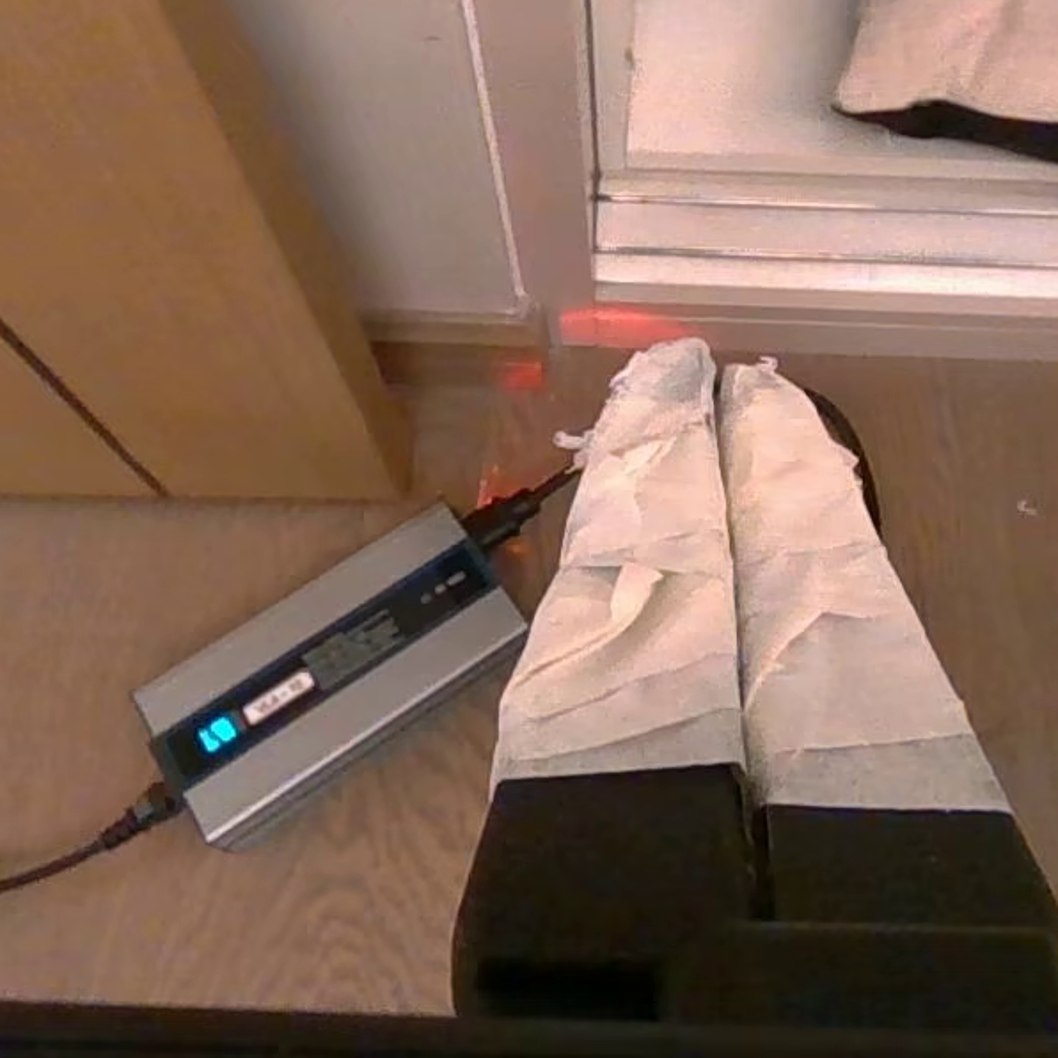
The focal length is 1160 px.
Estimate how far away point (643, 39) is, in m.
0.826
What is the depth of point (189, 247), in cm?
48.0
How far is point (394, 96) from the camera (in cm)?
56.0
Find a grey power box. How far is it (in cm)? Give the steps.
Position in the image: (366, 647)
Edges: (168, 782), (496, 575)
Size in the image = sqrt((496 - 168)^2 + (782 - 575)^2) = 388 px
True size: about 21.3 cm
Distance from the camera = focal length * true size / size in the image = 1160 * 21.3 / 388 = 63.7 cm
